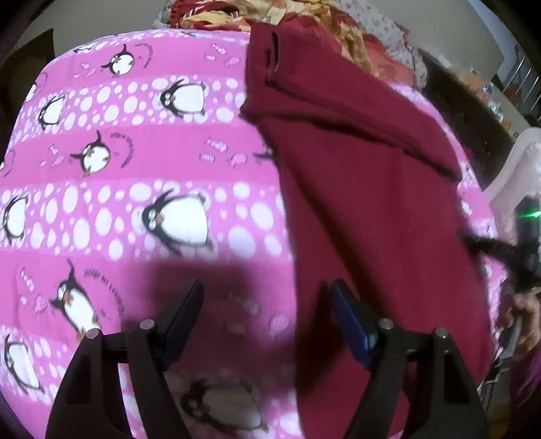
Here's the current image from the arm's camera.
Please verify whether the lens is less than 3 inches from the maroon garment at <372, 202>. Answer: no
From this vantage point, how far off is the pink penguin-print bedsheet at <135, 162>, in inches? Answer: 6 inches from the camera.
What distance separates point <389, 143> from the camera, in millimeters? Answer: Estimated at 199 millimeters.
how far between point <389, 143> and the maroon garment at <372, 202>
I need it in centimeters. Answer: Close to 11 centimeters.
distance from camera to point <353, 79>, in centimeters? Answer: Depth: 18 centimeters.
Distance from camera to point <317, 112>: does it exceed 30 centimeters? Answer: no
